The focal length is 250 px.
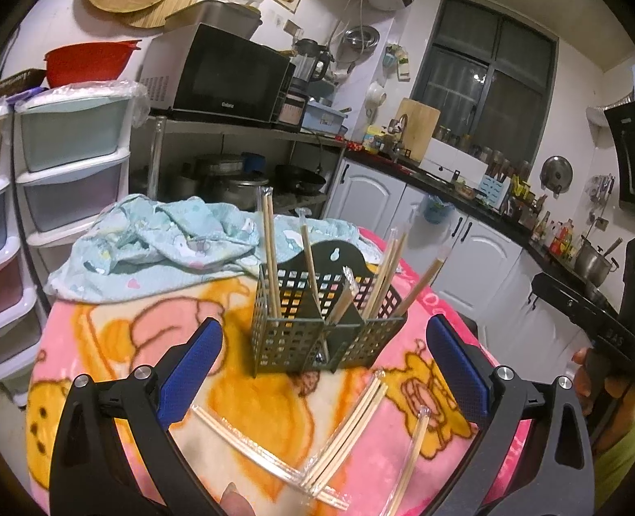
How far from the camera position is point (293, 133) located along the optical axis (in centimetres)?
95.4

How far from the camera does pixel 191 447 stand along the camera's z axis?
176 millimetres

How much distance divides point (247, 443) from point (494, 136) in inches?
89.29

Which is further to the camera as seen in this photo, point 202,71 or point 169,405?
point 202,71

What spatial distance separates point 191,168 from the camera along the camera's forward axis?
894mm

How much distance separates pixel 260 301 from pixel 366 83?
71.31 inches

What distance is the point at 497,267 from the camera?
1231 millimetres

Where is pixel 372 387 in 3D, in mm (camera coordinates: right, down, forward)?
(76, 180, 310)

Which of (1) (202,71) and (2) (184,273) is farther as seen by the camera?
(1) (202,71)

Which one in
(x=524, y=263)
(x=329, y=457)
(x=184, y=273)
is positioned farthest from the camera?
(x=524, y=263)

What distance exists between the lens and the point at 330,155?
1.490m

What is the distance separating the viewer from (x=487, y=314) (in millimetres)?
1299

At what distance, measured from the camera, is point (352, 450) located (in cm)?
22.5

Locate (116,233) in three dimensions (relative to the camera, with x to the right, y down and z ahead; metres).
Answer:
(-0.382, -0.045, 0.365)

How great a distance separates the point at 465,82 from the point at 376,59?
837mm

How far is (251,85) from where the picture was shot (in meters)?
0.637

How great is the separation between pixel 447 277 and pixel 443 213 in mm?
437

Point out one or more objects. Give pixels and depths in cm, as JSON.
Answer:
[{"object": "pink cartoon blanket", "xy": [117, 331], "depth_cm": 24.6}, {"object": "dark perforated plastic utensil caddy", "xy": [325, 323], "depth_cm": 25.5}]
